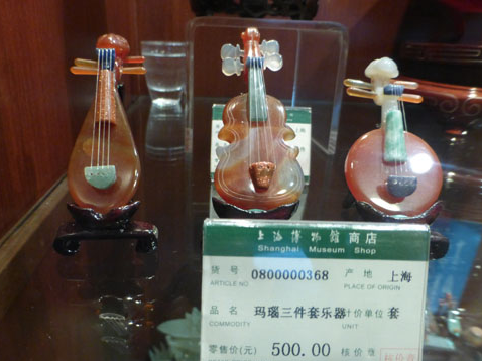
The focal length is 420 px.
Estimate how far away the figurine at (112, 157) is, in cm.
25.2
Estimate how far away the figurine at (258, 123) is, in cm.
25.4
